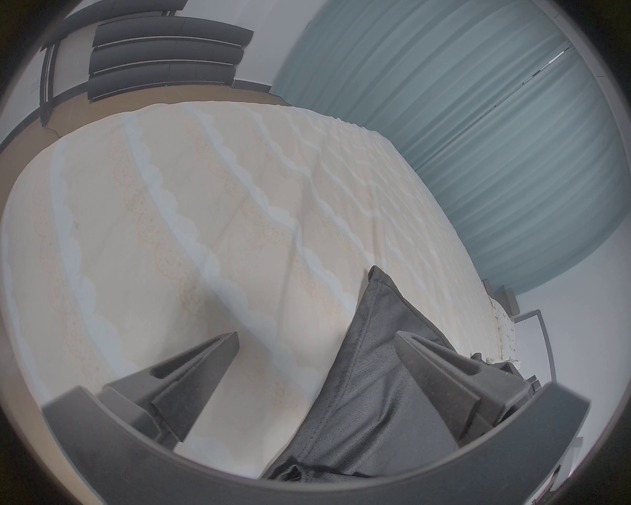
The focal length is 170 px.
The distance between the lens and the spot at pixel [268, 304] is 4 inches.
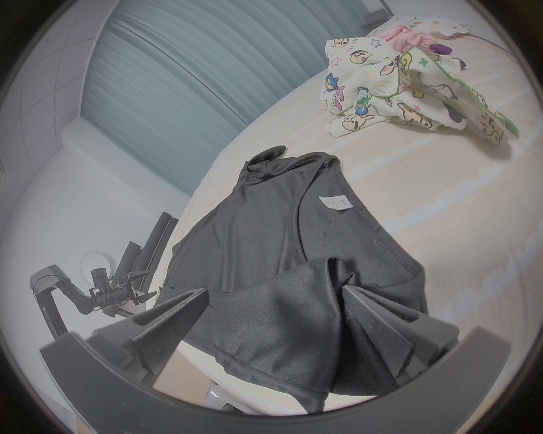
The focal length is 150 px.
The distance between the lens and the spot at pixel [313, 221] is 6 inches.
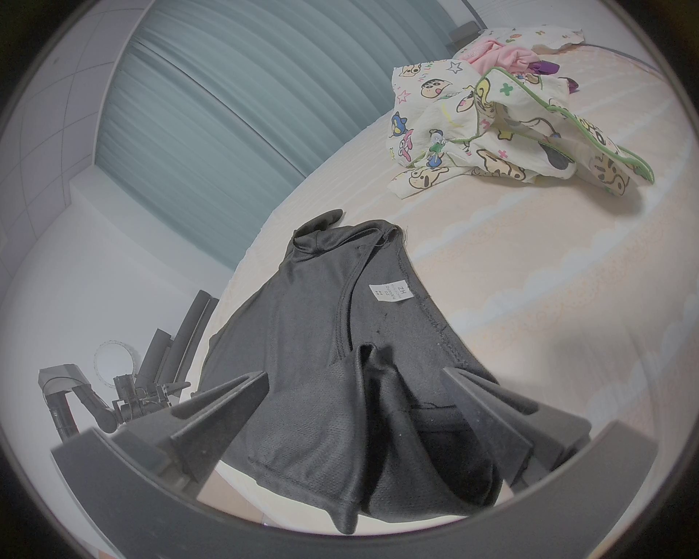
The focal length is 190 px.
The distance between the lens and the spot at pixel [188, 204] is 62 inches.
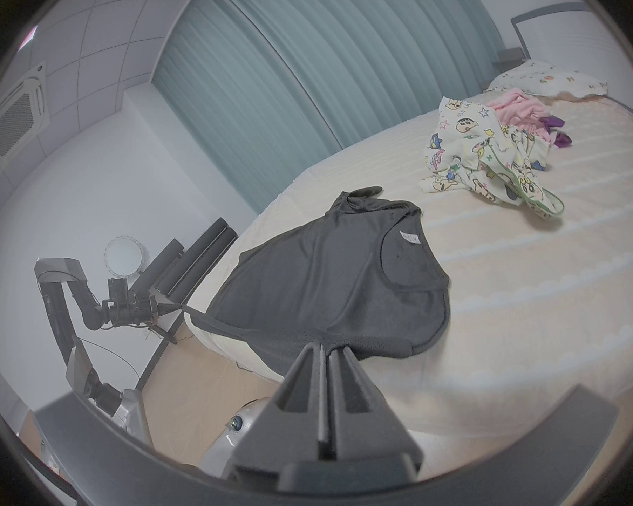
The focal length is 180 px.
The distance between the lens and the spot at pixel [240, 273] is 21 inches.
